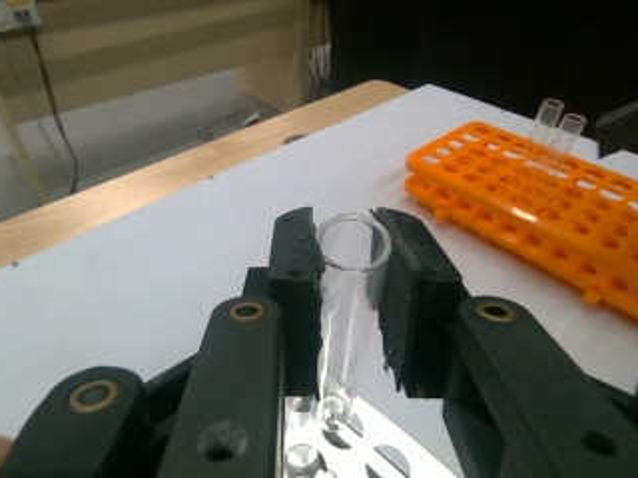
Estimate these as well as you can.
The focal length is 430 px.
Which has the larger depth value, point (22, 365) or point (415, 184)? point (415, 184)
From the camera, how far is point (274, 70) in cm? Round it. 197 centimeters
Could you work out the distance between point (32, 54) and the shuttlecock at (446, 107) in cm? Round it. I can't answer that: there isn't a shuttlecock in the photo.
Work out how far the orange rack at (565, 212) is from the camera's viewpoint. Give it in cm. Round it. 35 centimeters
